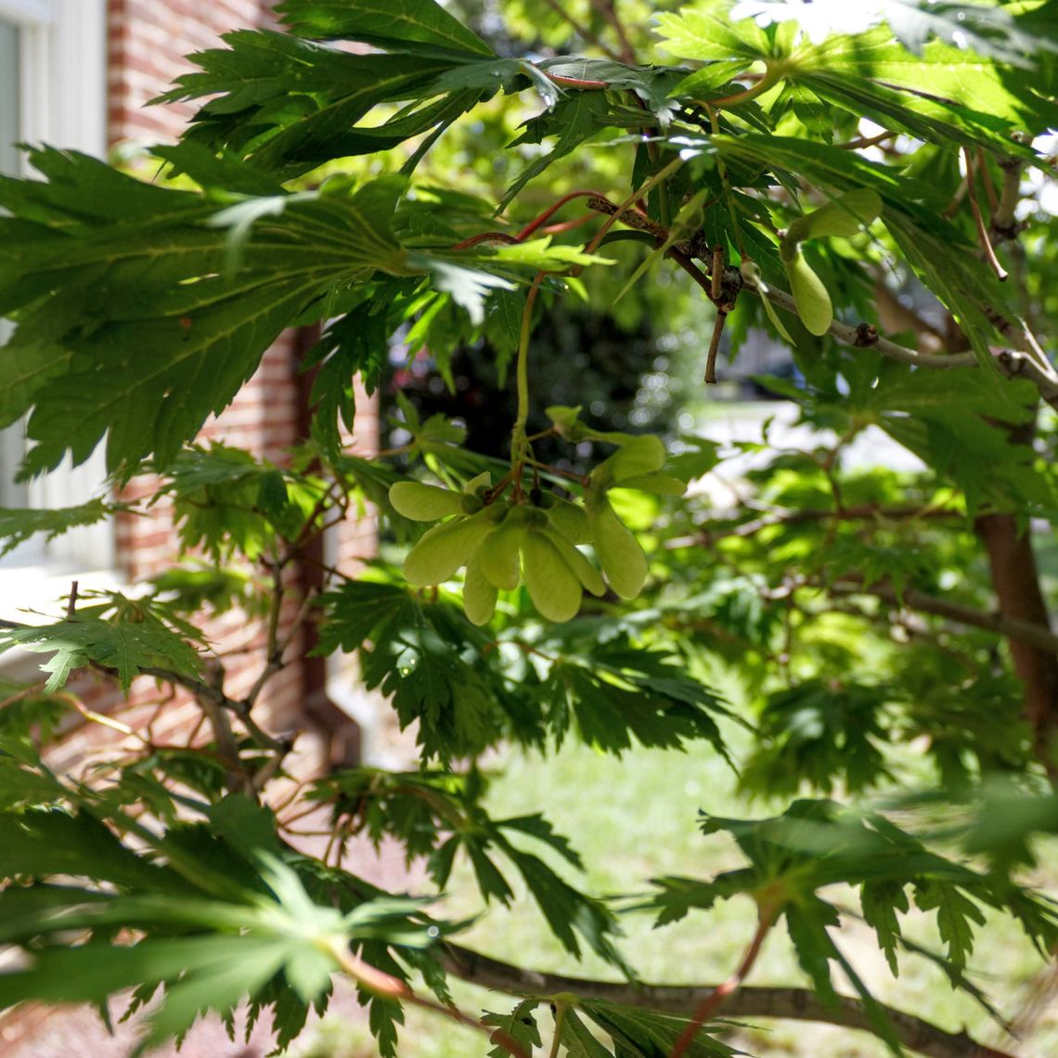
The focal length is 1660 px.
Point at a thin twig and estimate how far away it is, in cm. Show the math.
Location: (981, 220)
Opposite edges: (962, 148), (999, 281)
Span in the image = √((999 − 962)² + (281 − 148)²) = 138 px
Real span ≈ 3.5 cm
Depth = focal length × real span ÷ span in the image = 1660 × 3.5 ÷ 138 = 42.1 cm
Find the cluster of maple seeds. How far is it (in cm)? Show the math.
Location: (534, 535)
Opposite edges: (405, 561), (684, 489)
Span in the image = √((684 − 405)² + (561 − 489)²) = 288 px
Real span ≈ 6.2 cm
Depth = focal length × real span ÷ span in the image = 1660 × 6.2 ÷ 288 = 35.7 cm
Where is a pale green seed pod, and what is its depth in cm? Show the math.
Location: (616, 548)
Opposite edges: (592, 492), (635, 597)
Span in the image = √((635 − 592)² + (597 − 492)²) = 113 px
Real span ≈ 2.4 cm
Depth = focal length × real span ÷ span in the image = 1660 × 2.4 ÷ 113 = 35.3 cm
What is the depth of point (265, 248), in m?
0.33
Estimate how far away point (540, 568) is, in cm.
35.4
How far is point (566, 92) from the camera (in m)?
0.36
